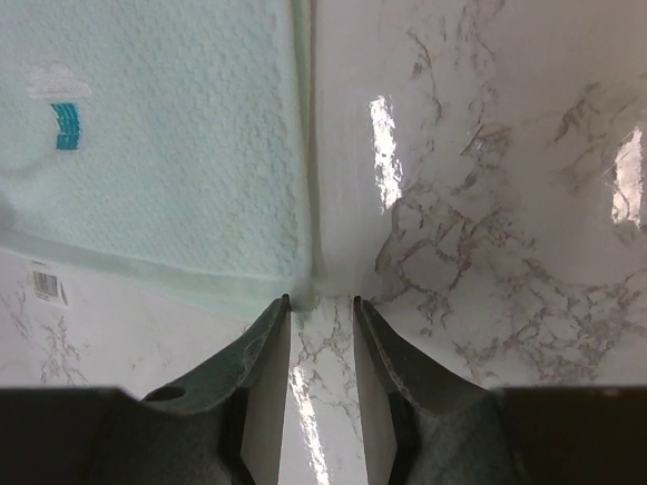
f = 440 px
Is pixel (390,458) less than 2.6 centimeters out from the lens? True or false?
False

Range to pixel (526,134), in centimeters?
10.9 centimeters

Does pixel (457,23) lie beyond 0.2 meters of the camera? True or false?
False

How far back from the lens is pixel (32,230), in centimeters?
22.5 centimeters

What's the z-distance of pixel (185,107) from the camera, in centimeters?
15.3 centimeters

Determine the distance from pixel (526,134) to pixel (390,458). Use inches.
3.4 inches

